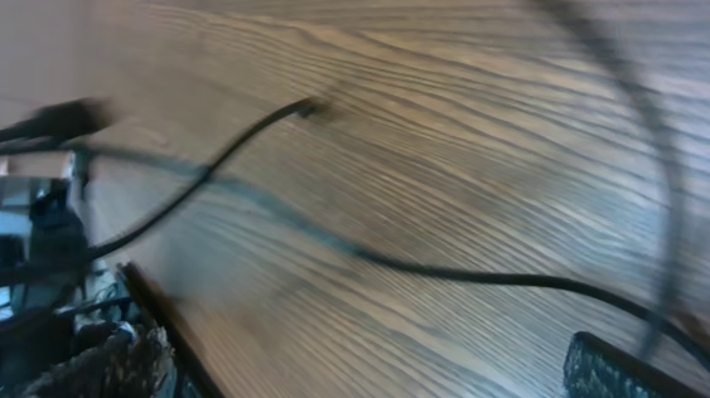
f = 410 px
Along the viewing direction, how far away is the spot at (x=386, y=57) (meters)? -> 0.278 meters
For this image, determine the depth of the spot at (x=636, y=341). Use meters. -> 0.174 meters
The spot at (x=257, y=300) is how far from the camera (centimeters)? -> 37.9 centimeters
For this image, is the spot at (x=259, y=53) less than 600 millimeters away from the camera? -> yes
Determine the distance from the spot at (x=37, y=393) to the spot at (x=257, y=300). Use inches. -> 12.7 inches
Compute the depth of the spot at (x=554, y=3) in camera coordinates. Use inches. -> 7.9 inches
